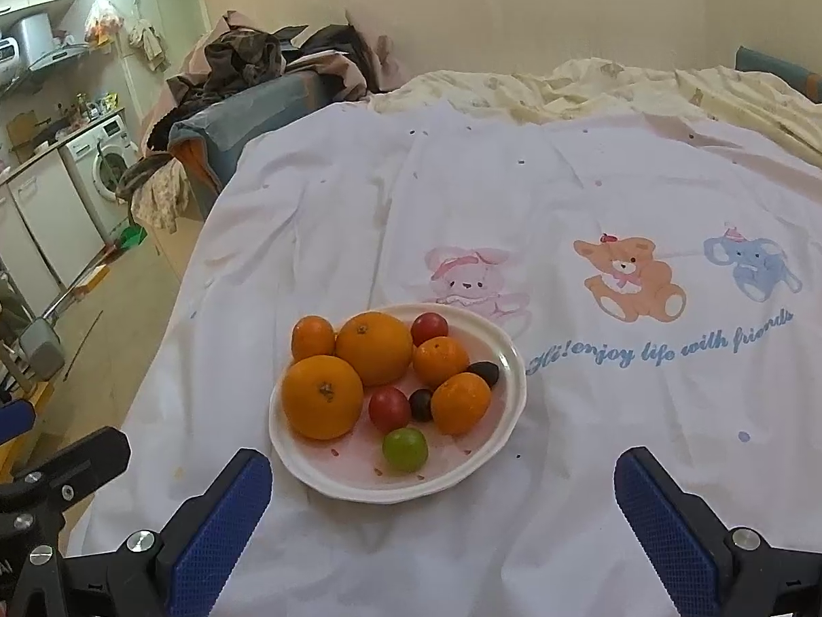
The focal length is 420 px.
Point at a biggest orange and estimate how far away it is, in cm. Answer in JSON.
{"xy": [321, 388], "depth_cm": 28.0}
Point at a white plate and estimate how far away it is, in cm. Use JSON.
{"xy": [348, 468], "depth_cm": 28.4}
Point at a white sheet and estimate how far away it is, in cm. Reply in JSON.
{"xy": [506, 603], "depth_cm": 19.0}
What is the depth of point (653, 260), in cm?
40.1
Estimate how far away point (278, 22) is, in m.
1.22
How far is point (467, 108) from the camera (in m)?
0.82
